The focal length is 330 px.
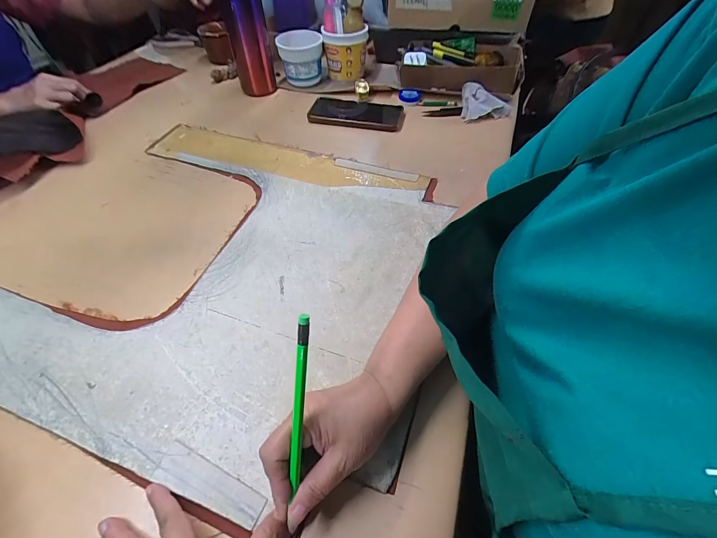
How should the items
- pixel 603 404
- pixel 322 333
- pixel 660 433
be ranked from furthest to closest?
pixel 322 333 → pixel 603 404 → pixel 660 433

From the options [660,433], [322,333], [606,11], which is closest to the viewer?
[660,433]

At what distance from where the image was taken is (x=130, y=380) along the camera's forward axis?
0.315 metres

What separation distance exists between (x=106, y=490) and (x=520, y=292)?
353 mm

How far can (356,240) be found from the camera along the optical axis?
42.7 cm

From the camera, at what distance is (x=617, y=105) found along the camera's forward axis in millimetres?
195

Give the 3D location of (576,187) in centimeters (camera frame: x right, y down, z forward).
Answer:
(12.4, -4.6, 18.9)

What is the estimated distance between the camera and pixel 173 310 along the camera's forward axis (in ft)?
1.191

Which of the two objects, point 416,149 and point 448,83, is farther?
point 448,83

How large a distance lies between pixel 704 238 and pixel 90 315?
49.3 centimetres

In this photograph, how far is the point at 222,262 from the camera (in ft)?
1.318

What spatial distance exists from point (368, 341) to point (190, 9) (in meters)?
0.839

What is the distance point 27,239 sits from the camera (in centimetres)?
43.8

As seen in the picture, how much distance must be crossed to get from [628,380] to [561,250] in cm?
7.1

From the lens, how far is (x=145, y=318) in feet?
1.178

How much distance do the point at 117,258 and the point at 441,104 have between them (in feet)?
1.980

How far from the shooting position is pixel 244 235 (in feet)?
1.402

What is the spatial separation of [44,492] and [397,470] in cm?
28.6

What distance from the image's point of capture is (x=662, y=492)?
4.61 inches

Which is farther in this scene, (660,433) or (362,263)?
(362,263)

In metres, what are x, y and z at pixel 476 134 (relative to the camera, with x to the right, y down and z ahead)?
(0.207, -0.236, 0.581)

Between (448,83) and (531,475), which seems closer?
(531,475)

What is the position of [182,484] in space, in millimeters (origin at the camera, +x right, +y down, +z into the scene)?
(-140, 172, 263)
